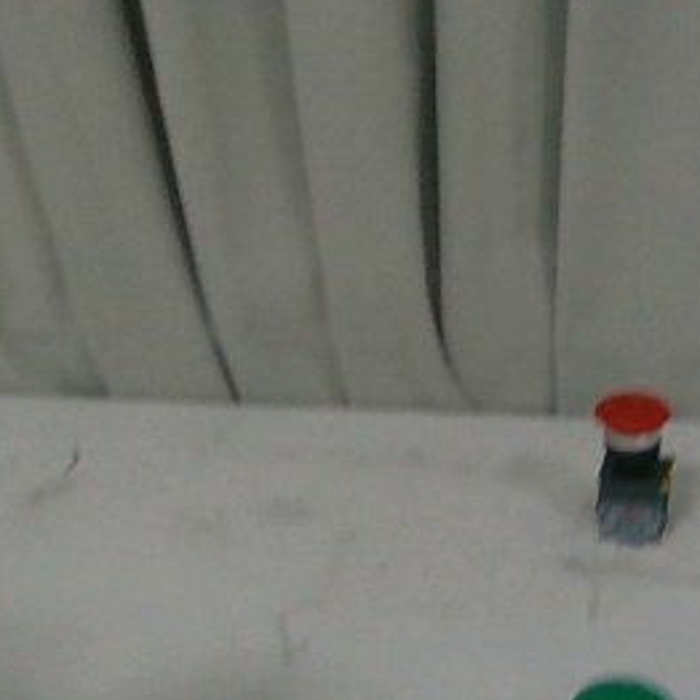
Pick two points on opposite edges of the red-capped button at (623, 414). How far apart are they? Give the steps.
True size ≈ 3.5 cm
Endpoints: (597, 414), (669, 414)
Size in pixels = 669 - 597 = 72 px
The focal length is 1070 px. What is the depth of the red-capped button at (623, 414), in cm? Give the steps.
Depth = focal length · true size / size in pixels = 1070 · 3.5 / 72 = 52.0 cm
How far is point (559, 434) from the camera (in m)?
0.67
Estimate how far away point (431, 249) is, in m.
0.65
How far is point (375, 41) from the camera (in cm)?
57.2
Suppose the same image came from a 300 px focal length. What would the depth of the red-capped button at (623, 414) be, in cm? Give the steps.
Depth = focal length · true size / size in pixels = 300 · 3.5 / 72 = 14.6 cm
